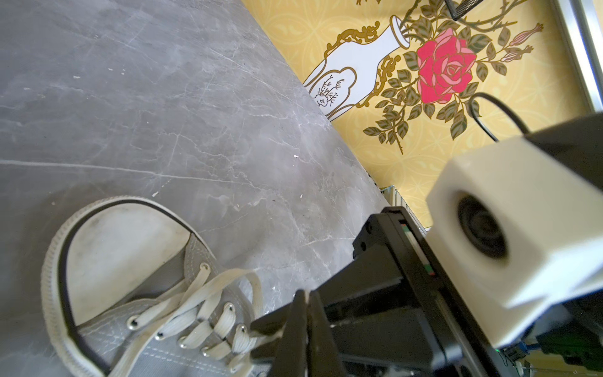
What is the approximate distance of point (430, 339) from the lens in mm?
88

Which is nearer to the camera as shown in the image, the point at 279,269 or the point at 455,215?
the point at 455,215

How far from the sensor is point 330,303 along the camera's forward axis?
101mm

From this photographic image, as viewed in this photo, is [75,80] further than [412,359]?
Yes

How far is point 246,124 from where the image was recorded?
302mm

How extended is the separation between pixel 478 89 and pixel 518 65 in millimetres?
63

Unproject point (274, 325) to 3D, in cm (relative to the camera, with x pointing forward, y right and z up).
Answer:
(9.9, -1.3, -6.3)

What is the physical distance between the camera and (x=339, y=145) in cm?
47.8

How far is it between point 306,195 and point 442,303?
244 millimetres

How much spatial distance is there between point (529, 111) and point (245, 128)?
1.833ft

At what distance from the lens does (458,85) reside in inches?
17.43

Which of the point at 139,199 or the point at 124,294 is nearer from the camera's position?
the point at 124,294

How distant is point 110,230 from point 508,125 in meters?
0.657

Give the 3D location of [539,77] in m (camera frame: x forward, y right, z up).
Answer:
(0.393, 0.442, 0.185)

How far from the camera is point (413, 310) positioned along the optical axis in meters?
0.096

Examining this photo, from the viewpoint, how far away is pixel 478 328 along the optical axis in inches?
3.69

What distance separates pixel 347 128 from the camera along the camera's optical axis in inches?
22.69
